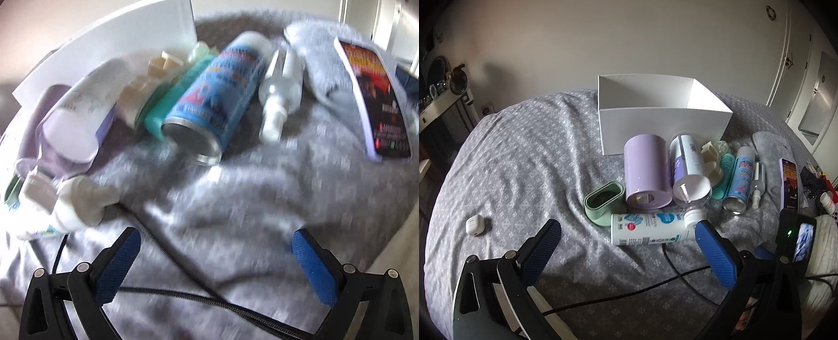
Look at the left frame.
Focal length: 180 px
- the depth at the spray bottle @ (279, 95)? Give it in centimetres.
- 17.9 cm.
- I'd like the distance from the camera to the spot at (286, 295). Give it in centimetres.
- 11.5 cm.
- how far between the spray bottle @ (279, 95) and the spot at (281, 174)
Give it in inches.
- 3.5 in.
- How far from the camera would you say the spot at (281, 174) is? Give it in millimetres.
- 168 mm.
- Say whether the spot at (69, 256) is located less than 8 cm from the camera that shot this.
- No.
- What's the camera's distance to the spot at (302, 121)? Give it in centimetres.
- 19.5 cm.
